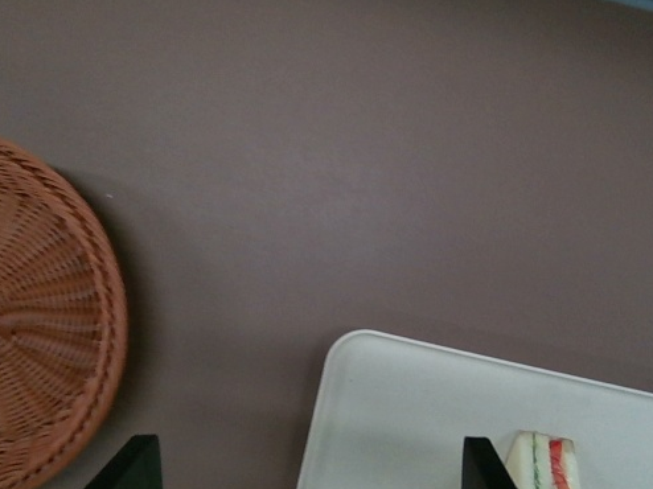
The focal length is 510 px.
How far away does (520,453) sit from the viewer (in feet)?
1.38

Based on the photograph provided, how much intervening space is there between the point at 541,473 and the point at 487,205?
0.23 metres

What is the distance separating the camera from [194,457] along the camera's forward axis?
43.6 cm

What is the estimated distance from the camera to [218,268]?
44.3 cm

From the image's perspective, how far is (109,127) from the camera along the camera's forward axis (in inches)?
17.83

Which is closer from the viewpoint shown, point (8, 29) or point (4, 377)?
point (4, 377)

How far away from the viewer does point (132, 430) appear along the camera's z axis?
1.440ft

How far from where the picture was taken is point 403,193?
439 millimetres

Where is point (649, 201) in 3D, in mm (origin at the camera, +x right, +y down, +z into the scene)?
(278, -37, 427)

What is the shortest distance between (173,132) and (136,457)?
1.186ft

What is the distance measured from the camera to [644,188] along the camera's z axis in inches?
16.85

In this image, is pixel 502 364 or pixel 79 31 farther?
pixel 79 31

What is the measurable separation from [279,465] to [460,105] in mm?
346

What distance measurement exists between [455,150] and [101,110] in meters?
0.30

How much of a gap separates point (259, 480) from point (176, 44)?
0.38 meters

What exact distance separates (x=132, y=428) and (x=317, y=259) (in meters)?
0.22

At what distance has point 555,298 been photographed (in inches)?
16.84

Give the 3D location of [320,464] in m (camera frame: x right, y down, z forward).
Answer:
(-0.005, 0.189, 0.429)

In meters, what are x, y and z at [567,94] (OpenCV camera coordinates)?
(0.206, -0.128, 0.435)

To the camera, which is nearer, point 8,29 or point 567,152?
point 567,152

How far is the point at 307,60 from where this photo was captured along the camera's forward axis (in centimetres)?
44.8
